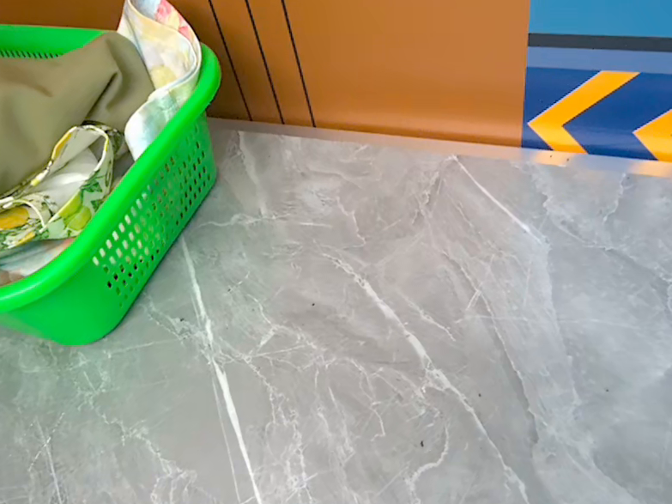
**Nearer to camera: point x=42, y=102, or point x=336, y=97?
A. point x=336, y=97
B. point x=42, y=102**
B.

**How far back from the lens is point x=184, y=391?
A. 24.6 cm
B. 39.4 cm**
B.

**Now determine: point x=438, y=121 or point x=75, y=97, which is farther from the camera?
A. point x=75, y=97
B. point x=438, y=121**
B.

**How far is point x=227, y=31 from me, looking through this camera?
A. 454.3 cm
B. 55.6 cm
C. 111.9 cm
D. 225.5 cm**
B.

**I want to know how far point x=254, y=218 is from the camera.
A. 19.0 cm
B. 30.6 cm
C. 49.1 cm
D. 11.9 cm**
C.

